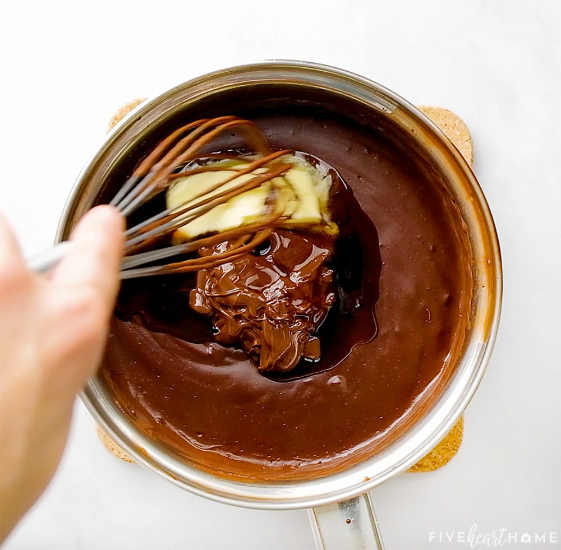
measured depth of the cork mat: 0.457 meters
distance from camera to the metal whisk: 0.388 meters
nearest to cam (the spot at 403,395|the spot at 67,308): the spot at 67,308
the spot at 527,251 range from camera: 0.477 meters
